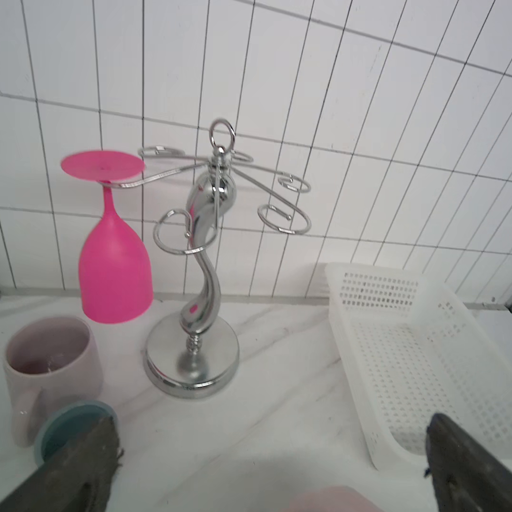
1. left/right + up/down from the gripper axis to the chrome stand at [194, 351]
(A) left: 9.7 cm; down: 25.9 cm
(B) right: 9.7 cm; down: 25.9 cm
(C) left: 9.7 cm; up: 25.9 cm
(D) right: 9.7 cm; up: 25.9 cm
(A) left: 9.7 cm; down: 25.9 cm
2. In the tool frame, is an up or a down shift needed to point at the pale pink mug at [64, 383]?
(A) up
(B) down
(B) down
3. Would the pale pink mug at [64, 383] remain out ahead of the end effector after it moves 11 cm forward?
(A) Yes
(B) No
(A) Yes
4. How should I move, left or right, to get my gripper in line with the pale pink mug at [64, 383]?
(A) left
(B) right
(A) left
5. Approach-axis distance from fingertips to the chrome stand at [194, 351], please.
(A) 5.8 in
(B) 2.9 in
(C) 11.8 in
(C) 11.8 in
